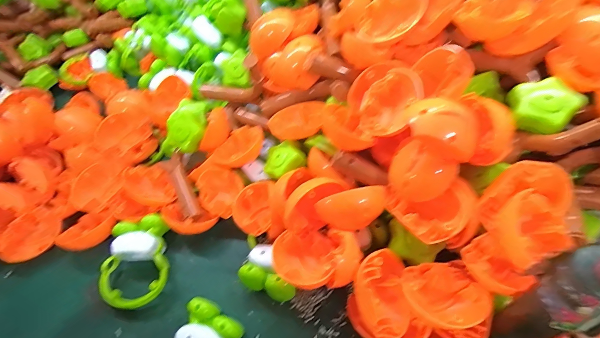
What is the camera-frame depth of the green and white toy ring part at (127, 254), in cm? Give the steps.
Edge pixels: (133, 222), (133, 309)
Actual size across the view ≈ 13.2 cm
Size in pixels = 309 - 222 = 87 px
Focal length ≈ 300 px
Depth = focal length × actual size / size in pixels = 300 × 13.2 / 87 = 45.5 cm
